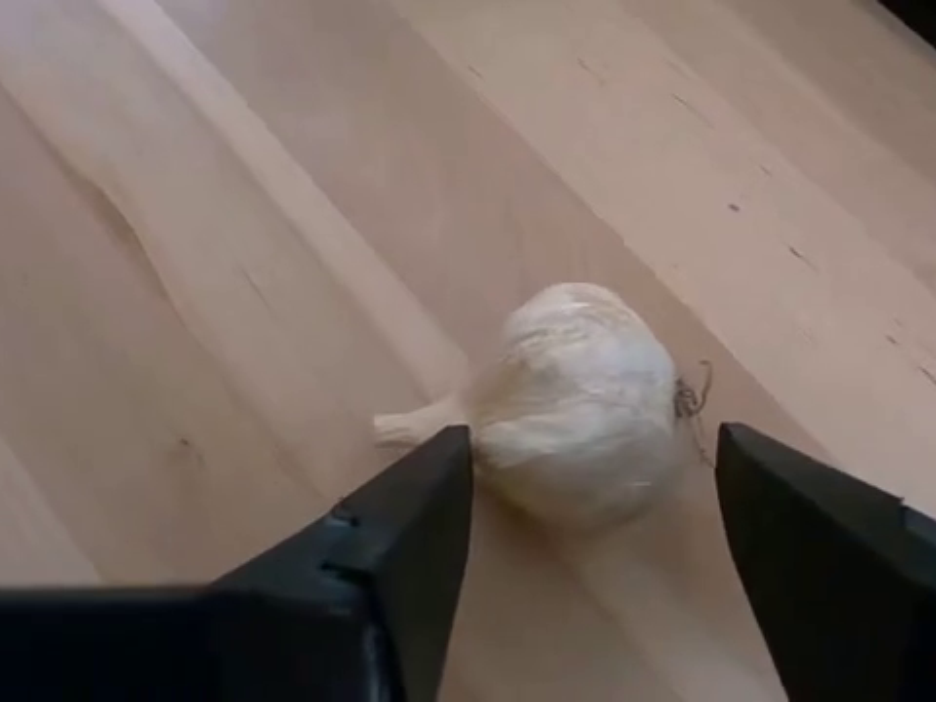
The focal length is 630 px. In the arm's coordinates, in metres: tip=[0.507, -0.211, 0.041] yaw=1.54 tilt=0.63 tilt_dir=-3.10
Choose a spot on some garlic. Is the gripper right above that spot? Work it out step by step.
Garlic: at (580, 406)
Spot straight below the gripper: (588, 465)
Offset right in the picture ~ -0.001 m
Offset up in the picture ~ 0.011 m
Picture right, in the arm's axes = (cos(yaw), sin(yaw)) = (cos(1.54), sin(1.54)) = (0.031, 1.000)
Picture up, in the arm's axes = (-sin(yaw), cos(yaw)) = (-1.000, 0.031)
Move = offset right * picture right + offset up * picture up = -0.001 * (0.031, 1.000) + 0.011 * (-1.000, 0.031) = (-0.011, -0.001) m
New position = tip + move = (0.507, -0.211) + (-0.011, -0.001) = (0.496, -0.212) m
Length of the move = sqrt((-0.011)**2 + (-0.001)**2) = 0.011 m
Lined up (within 0.02 m)? 0.011 < 0.02, so yes
